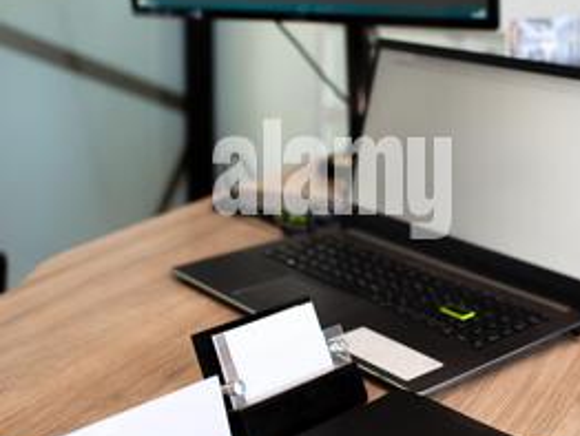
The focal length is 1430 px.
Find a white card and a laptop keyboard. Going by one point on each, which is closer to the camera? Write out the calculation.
White card: at (275, 353), depth ≈ 117.1 cm
Laptop keyboard: at (410, 291), depth ≈ 140.0 cm
Comparison: 117.1 < 140.0
Closer: white card
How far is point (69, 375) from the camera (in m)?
1.279
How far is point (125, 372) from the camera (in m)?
1.283
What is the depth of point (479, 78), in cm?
145.0
